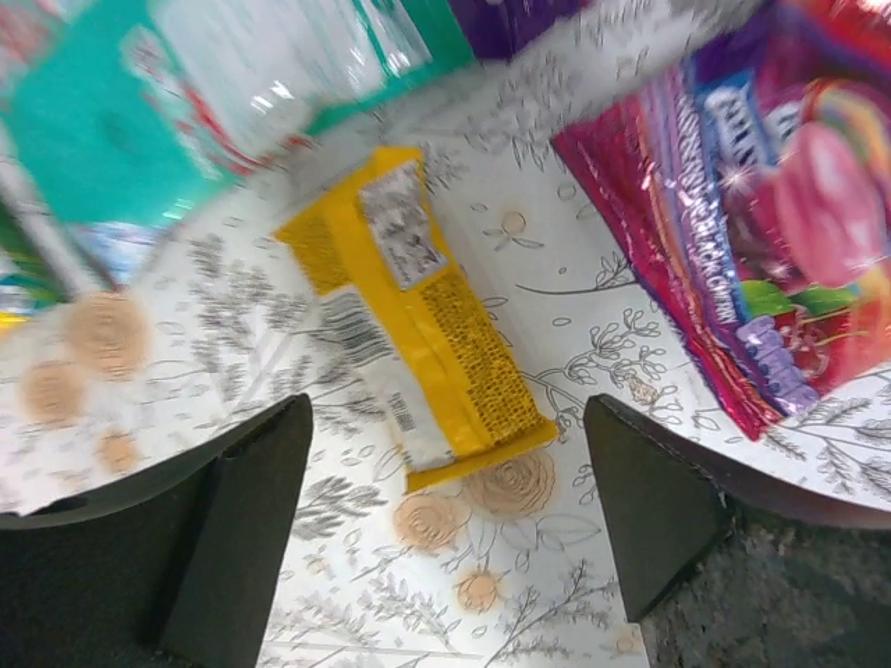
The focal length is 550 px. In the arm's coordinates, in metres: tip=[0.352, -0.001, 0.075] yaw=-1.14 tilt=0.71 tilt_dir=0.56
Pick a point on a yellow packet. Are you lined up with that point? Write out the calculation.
Yellow packet: at (407, 316)
Where the gripper would land if it went straight down: (465, 367)
Gap right in the picture ~ -0.020 m
Gap up in the picture ~ 0.019 m
Picture right, in the arm's axes = (cos(yaw), sin(yaw)) = (cos(-1.14), sin(-1.14)) = (0.418, -0.909)
Picture up, in the arm's axes = (-sin(yaw), cos(yaw)) = (0.909, 0.418)
Move = gap right * picture right + gap up * picture up = -0.020 * (0.418, -0.909) + 0.019 * (0.909, 0.418) = (0.009, 0.026) m
New position = tip + move = (0.352, -0.001) + (0.009, 0.026) = (0.361, 0.025) m
Length of the move = sqrt(0.009**2 + 0.026**2) = 0.028 m
Lined up (within 0.02 m)? 0.028 >= 0.02, so no
